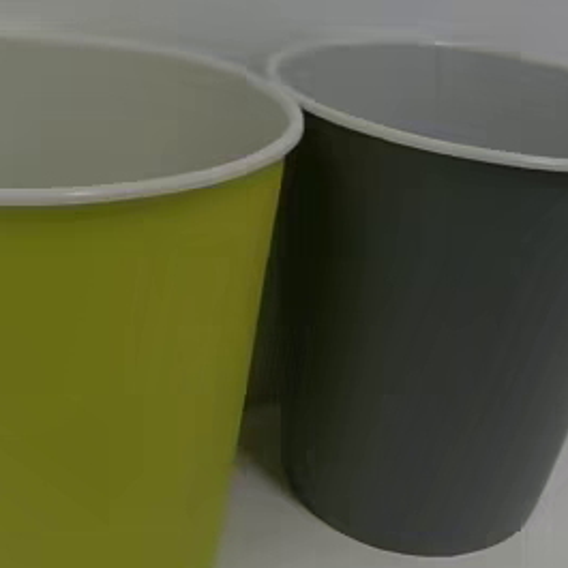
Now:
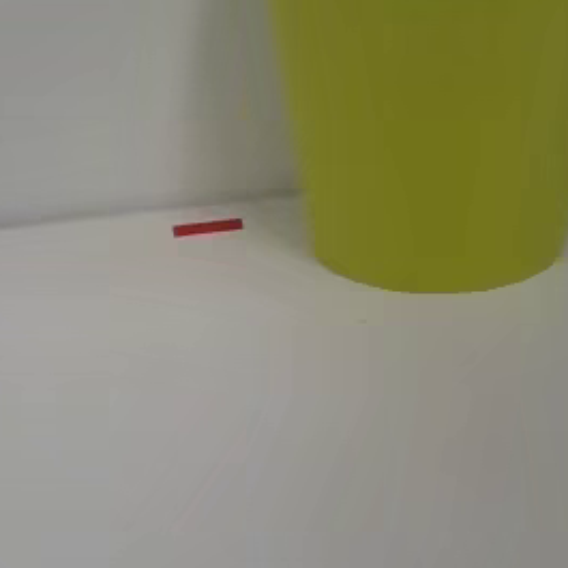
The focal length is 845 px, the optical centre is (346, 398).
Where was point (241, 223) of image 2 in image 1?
out of view
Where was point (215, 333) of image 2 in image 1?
out of view
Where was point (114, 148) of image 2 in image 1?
out of view
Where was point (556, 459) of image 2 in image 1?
out of view
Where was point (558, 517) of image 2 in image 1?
out of view
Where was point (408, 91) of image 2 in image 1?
out of view
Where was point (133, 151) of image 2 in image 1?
out of view
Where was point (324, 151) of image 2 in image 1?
out of view
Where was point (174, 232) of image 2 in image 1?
out of view
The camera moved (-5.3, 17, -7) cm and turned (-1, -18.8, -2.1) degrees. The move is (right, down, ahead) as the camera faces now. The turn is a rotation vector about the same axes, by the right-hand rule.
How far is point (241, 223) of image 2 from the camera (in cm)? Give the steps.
Same point in image 1: out of view, so can't triangulate
Estimated depth: about 56.4 cm
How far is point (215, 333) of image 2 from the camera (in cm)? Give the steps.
Same point in image 1: out of view, so can't triangulate
Estimated depth: about 44.4 cm
